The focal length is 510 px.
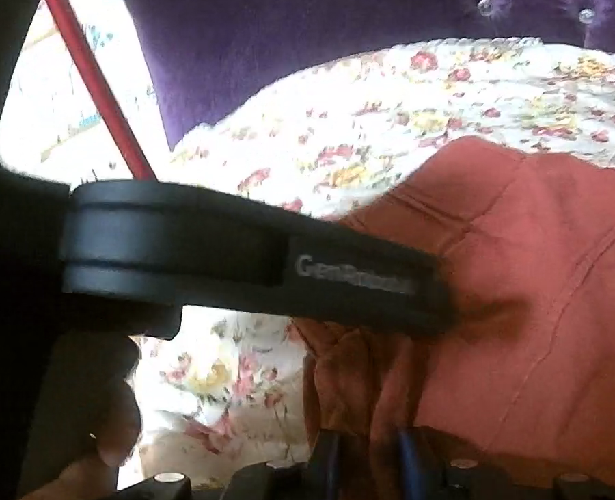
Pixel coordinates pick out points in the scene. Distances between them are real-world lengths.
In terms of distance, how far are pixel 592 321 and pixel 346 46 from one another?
41.1cm

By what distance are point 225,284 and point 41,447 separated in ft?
0.213

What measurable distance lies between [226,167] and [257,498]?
334 mm

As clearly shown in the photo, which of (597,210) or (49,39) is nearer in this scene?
(597,210)

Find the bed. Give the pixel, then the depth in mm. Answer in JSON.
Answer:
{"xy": [565, 102], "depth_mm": 345}

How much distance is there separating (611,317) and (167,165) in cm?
40.4

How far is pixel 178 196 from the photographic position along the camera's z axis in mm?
74

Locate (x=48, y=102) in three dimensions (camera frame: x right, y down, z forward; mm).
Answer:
(-589, -351, 1026)

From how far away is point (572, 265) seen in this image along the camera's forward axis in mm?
172

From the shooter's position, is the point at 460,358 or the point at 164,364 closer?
the point at 460,358

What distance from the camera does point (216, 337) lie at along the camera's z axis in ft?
0.822

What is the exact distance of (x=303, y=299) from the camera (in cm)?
8.9

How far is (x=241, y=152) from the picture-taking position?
39.5 cm

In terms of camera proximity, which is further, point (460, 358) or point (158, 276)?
point (460, 358)

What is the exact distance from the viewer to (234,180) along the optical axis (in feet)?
1.207

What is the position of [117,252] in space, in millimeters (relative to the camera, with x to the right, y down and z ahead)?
(-28, 0, 73)

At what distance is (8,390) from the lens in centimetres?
8.8

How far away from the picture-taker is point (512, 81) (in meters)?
0.390
